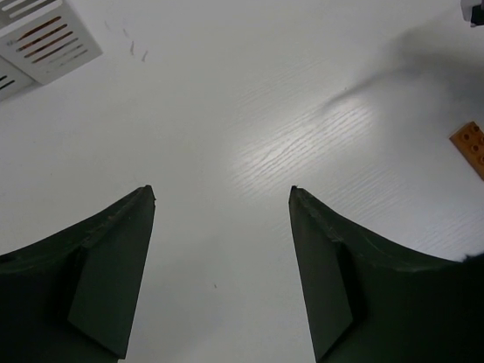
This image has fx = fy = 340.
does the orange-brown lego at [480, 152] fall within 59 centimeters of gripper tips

Yes

